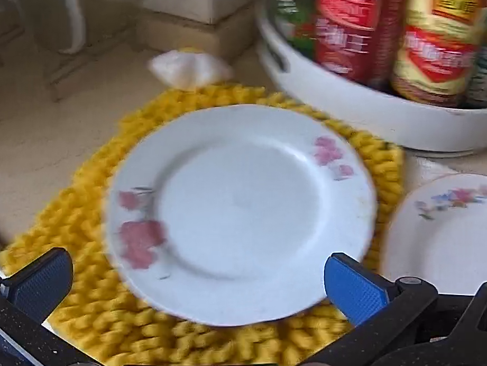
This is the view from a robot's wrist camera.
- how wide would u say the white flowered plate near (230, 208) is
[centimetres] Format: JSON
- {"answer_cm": 17.5}
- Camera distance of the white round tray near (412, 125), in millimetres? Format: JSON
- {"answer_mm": 265}
